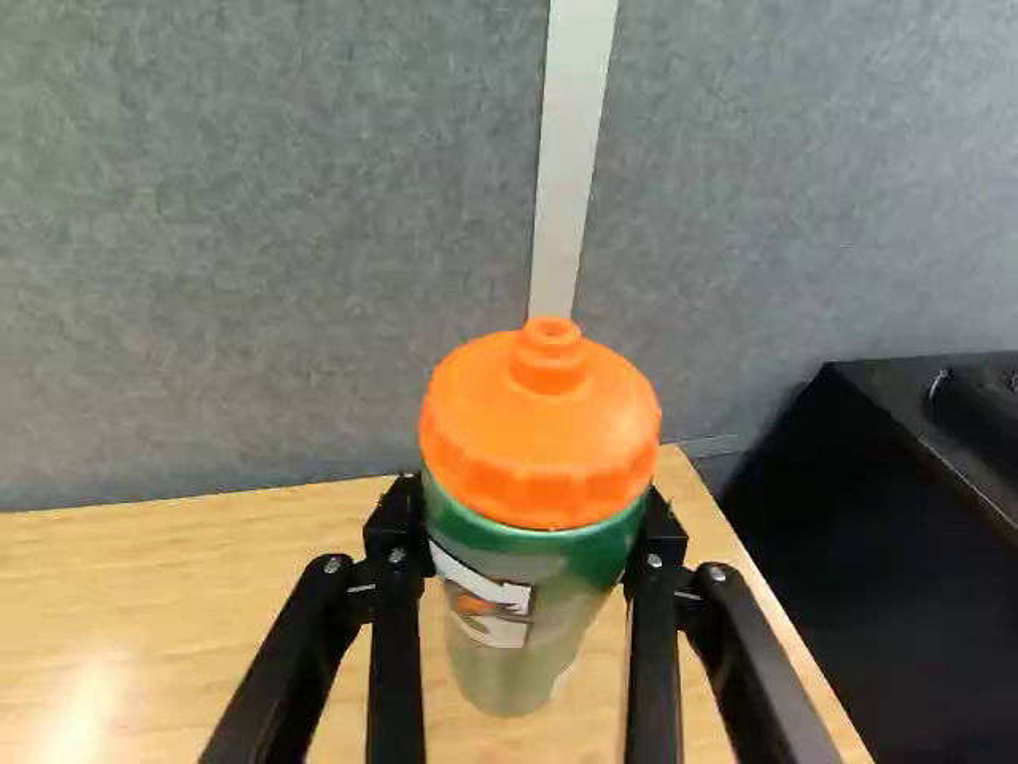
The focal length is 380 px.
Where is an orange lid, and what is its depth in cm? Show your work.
Location: (538, 420)
Edges: (424, 403), (656, 442)
Size in pixels = √((656 − 424)² + (442 − 403)²) = 235 px
Physical size ≈ 6.0 cm
Distance from the camera = focal length × physical size / size in pixels = 380 × 6.0 / 235 = 9.7 cm
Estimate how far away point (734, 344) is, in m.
0.427
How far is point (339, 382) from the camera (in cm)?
36.1
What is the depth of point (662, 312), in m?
0.381
